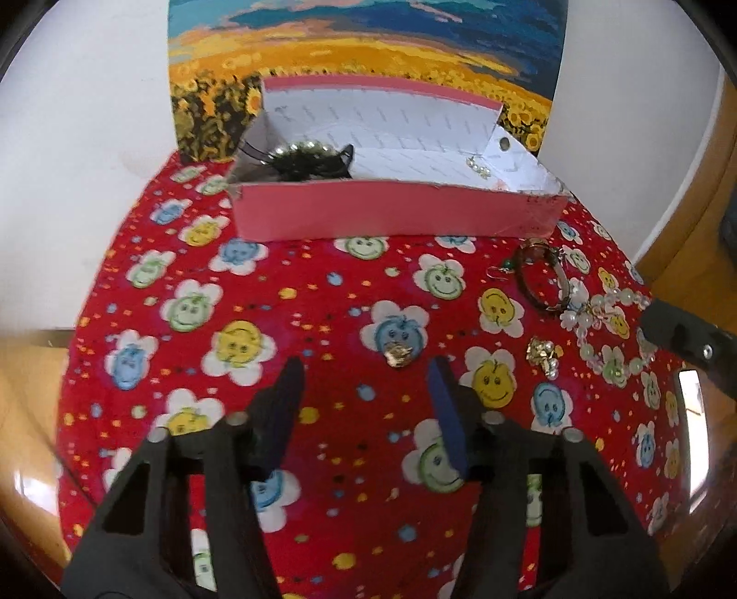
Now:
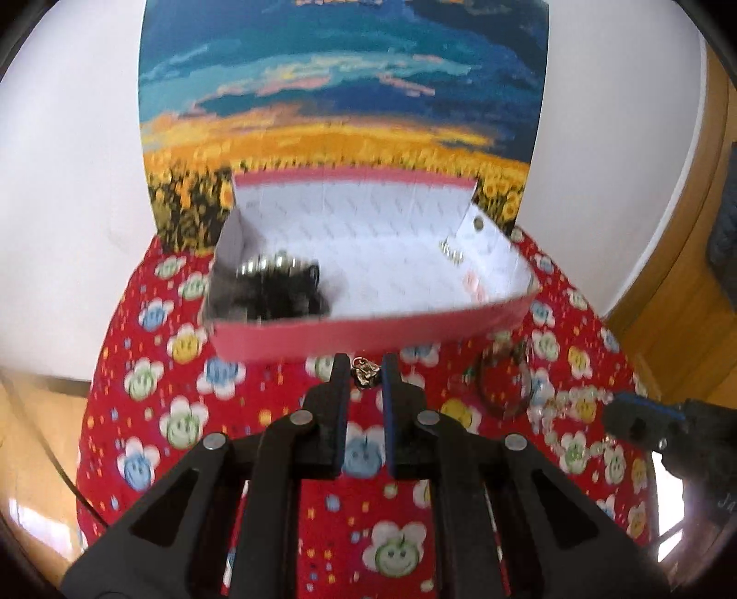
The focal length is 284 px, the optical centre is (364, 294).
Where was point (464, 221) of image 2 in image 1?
[490, 142]
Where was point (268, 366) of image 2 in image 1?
[293, 243]
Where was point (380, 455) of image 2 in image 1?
[421, 336]
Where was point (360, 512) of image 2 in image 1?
[400, 404]
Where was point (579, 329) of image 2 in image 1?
[605, 254]
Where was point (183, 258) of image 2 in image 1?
[202, 166]
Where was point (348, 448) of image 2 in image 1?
[384, 326]
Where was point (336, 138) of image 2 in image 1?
[366, 52]
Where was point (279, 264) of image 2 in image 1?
[311, 146]
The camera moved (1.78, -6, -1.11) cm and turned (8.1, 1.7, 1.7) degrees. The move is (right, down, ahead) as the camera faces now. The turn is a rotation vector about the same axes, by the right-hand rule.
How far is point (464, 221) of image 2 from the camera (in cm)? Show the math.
Match in image 1: (490, 142)
Lens distortion: too large to triangulate
Estimated depth ~ 33.5 cm
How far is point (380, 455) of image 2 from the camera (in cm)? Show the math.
Match in image 1: (421, 336)
Lens distortion: too large to triangulate
Estimated depth ~ 16.1 cm
